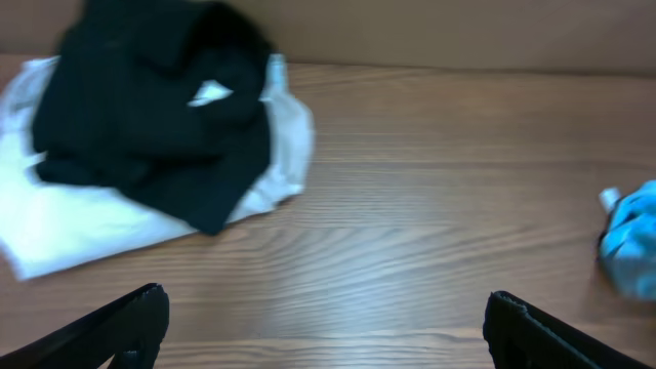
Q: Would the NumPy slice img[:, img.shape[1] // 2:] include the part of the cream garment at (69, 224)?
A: no
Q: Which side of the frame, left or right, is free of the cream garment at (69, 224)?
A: right
